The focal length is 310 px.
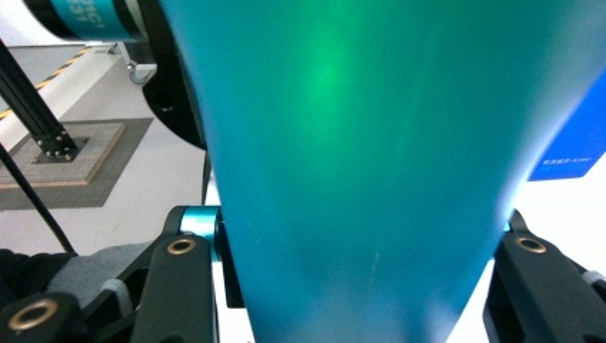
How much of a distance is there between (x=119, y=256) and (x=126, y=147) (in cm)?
139.5

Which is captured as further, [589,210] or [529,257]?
[589,210]

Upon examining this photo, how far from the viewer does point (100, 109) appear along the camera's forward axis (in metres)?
1.846

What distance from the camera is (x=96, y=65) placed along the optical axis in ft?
7.706

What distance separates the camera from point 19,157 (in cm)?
147.6

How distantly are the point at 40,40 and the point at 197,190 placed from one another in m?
2.514

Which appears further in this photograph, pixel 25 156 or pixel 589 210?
pixel 25 156

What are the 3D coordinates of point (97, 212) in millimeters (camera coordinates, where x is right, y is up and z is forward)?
(-815, -164, 1229)

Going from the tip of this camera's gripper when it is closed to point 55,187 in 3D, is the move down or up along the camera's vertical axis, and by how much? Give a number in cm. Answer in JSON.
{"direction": "down", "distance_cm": 6.7}

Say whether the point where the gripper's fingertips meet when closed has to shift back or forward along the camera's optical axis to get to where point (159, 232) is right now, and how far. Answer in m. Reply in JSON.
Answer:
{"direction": "forward", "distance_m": 1.033}

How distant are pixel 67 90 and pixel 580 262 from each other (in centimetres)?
258.9

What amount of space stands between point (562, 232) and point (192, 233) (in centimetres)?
31.6

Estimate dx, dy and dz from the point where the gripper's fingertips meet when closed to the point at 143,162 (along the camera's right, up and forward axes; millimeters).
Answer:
(-758, 48, 1347)

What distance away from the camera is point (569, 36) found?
0.138 feet

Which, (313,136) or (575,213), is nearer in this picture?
(313,136)

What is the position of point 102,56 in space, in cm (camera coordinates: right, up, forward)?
(-160.8, 92.1, 247.5)

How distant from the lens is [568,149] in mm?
285

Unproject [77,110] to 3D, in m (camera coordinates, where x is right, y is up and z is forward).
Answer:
(-1.337, 0.359, 1.835)

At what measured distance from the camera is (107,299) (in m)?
0.068

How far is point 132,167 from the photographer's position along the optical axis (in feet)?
4.680

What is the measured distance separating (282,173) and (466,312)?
0.769ft

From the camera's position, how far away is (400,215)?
5.3cm

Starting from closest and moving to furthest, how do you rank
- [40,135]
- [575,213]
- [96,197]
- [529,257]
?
[529,257] → [575,213] → [96,197] → [40,135]

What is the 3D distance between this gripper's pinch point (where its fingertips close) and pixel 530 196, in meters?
0.282

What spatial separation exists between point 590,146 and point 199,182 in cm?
127.8

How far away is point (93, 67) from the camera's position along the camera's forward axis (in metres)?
2.304

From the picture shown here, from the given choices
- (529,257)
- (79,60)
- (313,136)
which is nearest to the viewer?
(313,136)
